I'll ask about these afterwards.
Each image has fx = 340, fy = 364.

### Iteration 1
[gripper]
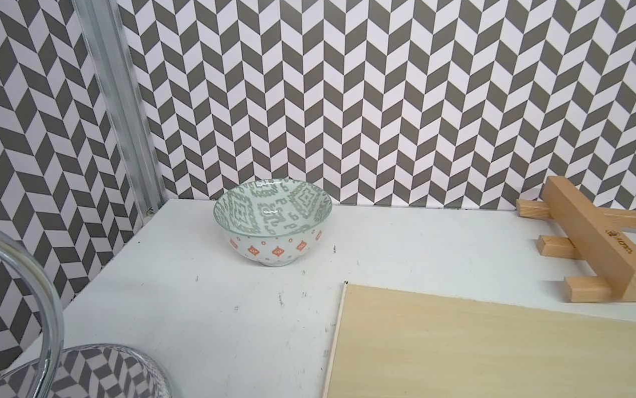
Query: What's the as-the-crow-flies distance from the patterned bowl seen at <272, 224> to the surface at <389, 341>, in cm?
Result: Approx. 18.0 cm
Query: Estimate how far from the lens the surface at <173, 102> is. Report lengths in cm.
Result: Approx. 44.8 cm
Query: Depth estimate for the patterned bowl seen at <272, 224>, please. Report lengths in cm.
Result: Approx. 39.0 cm
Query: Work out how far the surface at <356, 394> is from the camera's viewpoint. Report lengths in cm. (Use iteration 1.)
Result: Approx. 23.2 cm

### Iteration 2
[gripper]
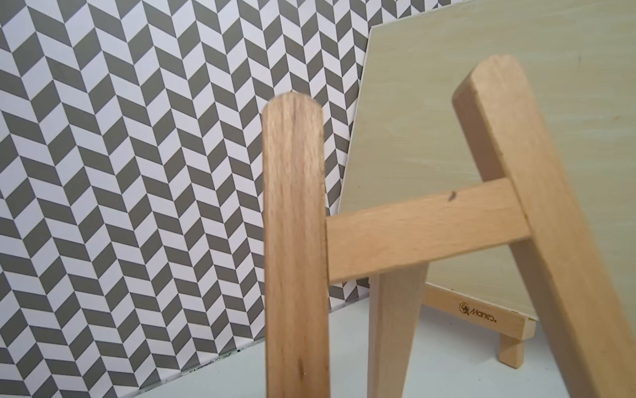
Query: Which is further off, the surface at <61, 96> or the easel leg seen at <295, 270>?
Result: The surface at <61, 96>
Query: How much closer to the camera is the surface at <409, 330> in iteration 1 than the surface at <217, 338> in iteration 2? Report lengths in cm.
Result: 15.0 cm
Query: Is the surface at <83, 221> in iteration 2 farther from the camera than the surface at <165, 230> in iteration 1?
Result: No
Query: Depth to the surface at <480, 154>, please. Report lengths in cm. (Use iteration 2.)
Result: Approx. 11.6 cm
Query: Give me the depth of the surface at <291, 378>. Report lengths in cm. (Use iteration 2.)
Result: Approx. 8.2 cm
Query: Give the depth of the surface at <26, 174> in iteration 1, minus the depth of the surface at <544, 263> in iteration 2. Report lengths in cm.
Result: 20.1 cm
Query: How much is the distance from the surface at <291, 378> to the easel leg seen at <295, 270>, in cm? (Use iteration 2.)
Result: Approx. 2.5 cm
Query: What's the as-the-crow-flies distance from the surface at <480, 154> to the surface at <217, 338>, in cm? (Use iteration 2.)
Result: Approx. 41.3 cm
